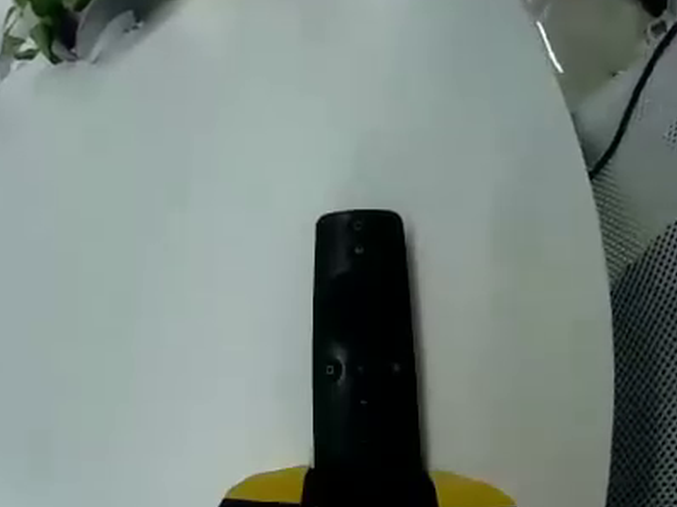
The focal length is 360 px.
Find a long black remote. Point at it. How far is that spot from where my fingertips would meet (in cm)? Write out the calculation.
Where the fingertips would meet: pixel (363, 428), depth ≈ 12.4 cm
Long black remote: pixel (371, 480), depth ≈ 10.4 cm
Forward = object depth - fingertip depth = 10.4 - 12.4 = -2.0 cm
Right of the fingertips ≈ 0.3 cm
Down from the fingertips ≈ 1.0 cm
Total distance = √(forward² + right² + down²) = √((-2.0)² + 0.3² + 1.0²) = 2.3 cm
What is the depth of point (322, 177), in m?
0.179
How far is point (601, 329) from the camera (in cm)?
14.4
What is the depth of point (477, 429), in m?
0.131
